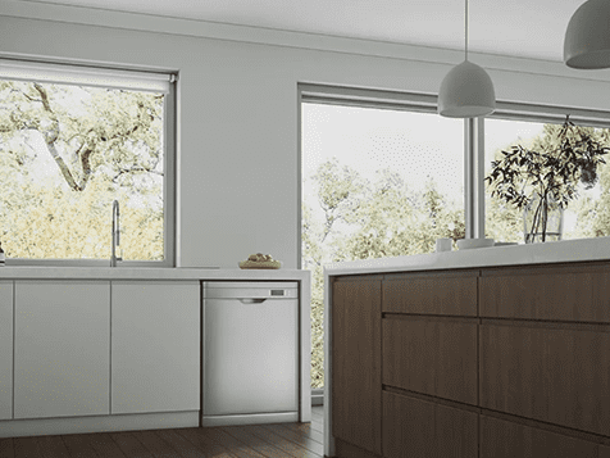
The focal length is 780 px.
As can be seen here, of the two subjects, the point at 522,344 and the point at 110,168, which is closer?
the point at 522,344

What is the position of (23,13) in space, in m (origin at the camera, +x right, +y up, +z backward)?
(-1.73, 1.32, -4.76)

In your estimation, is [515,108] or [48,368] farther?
[515,108]

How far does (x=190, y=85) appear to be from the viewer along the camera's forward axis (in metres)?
5.16

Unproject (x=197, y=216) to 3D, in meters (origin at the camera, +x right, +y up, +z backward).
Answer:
(-0.71, 0.08, -5.10)

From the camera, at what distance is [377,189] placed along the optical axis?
230 inches

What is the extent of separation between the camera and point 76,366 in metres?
4.23

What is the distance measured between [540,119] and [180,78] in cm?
299

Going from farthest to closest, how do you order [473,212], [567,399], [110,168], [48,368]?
1. [473,212]
2. [110,168]
3. [48,368]
4. [567,399]

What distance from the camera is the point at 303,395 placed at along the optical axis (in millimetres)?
4666

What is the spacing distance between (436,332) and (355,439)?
79 centimetres

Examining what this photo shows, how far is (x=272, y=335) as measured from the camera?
4676 millimetres

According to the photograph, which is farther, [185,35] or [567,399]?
[185,35]

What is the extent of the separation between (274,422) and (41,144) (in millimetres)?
2266

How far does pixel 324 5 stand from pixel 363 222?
5.27ft

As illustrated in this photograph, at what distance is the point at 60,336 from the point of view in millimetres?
4213

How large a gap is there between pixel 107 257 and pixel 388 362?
2555 mm

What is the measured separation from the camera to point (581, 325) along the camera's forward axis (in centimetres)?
206

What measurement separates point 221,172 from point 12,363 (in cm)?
185

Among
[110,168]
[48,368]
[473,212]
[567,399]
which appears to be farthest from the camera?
[473,212]

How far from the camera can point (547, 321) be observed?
2191 millimetres

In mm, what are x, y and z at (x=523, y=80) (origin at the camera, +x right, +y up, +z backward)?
(1695, 1152, -6140)

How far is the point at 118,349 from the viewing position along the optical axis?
4.32 metres
